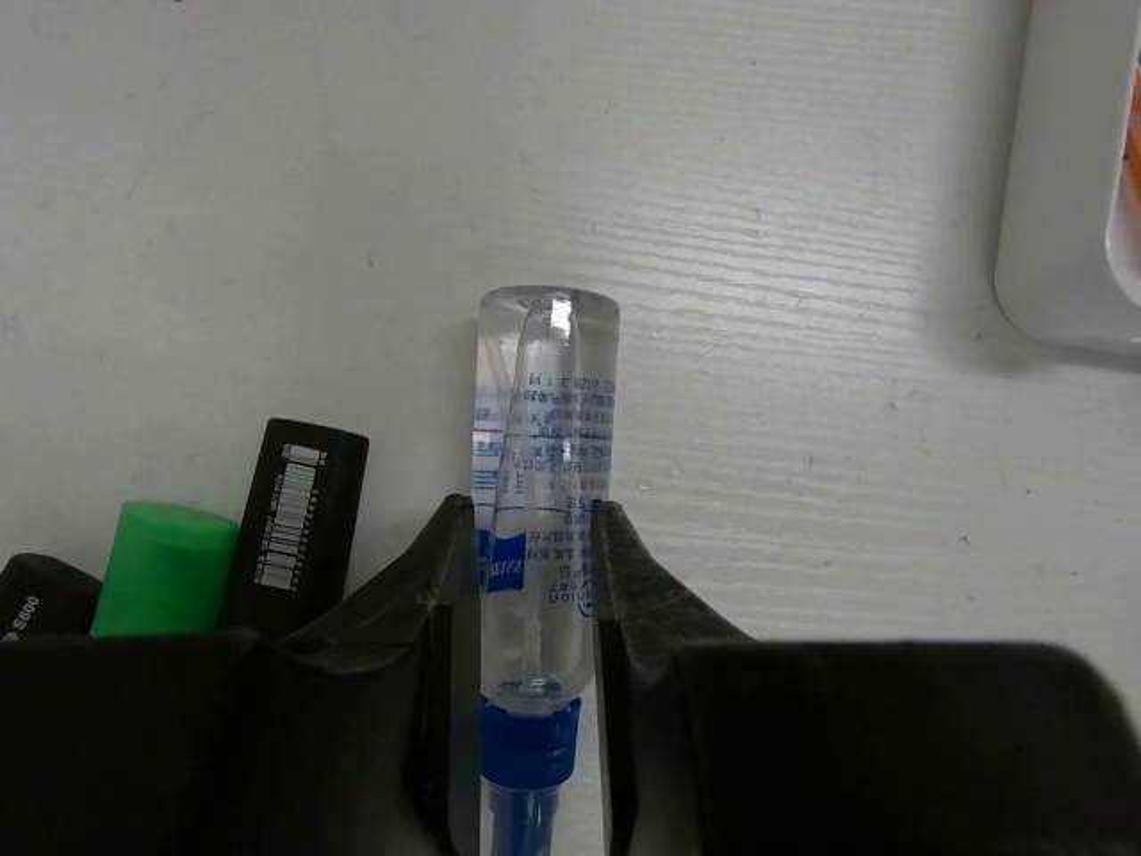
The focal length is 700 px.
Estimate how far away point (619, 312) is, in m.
0.167
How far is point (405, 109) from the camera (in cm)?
17.3
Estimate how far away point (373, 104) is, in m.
0.172
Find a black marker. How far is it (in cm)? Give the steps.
Location: (298, 521)
Edges: (243, 520), (349, 544)
Span in pixels = sqrt((349 - 243)^2 + (544 - 520)^2) = 109 px
True span: about 2.4 cm
Depth = focal length * true span / span in pixels = 700 * 2.4 / 109 = 15.4 cm
